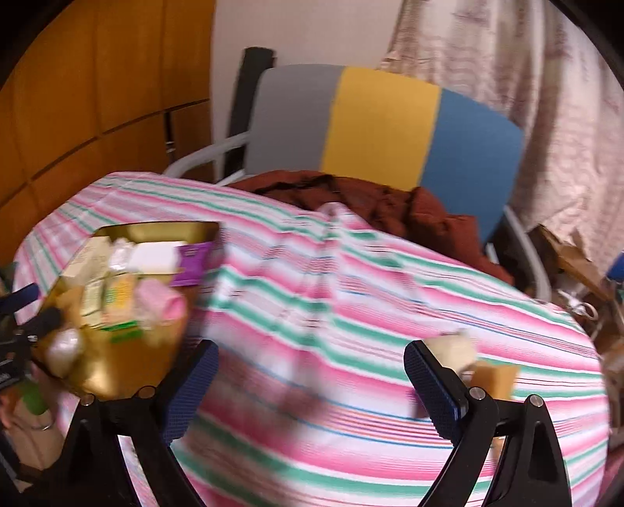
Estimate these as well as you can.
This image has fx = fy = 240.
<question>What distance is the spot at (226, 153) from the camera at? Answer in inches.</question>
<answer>Roughly 43.1in.</answer>
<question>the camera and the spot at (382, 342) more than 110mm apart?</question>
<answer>Yep.</answer>
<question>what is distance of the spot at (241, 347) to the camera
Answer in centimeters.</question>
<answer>Roughly 24.5cm.</answer>
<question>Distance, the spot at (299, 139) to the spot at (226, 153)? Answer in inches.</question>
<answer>Roughly 18.7in.</answer>
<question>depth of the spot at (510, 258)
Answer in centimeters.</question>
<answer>Roughly 66.5cm.</answer>
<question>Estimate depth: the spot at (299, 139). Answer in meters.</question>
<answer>Roughly 0.858m.</answer>
